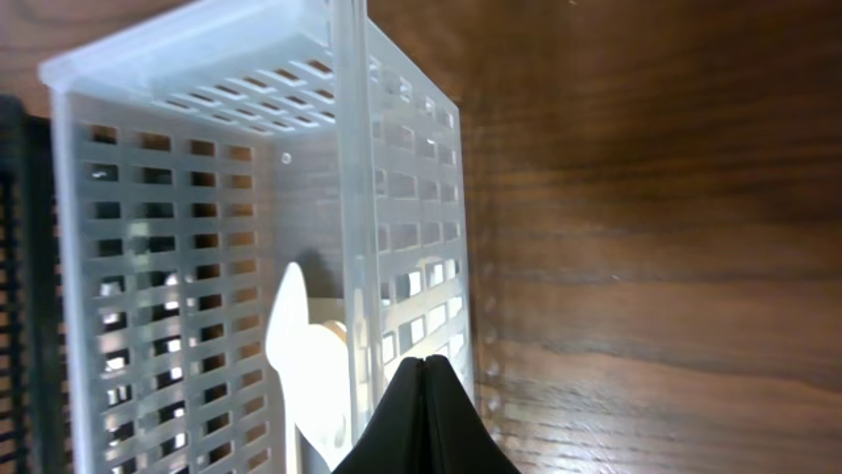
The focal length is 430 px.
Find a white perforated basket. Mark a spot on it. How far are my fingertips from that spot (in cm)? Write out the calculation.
Where the fingertips would meet: pixel (416, 392), depth ≈ 9.5 cm
White perforated basket: pixel (258, 152), depth ≈ 21.0 cm
Forward = object depth − fingertip depth = 21.0 − 9.5 = 11.5 cm
Right of the fingertips ≈ -7.8 cm
Down from the fingertips ≈ -7.6 cm
Straight-line distance = √(forward² + right² + down²) = √(11.5² + (-7.8)² + (-7.6)²) = 15.8 cm
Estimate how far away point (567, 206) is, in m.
0.155
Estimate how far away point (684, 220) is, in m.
0.140
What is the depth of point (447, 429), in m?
0.063
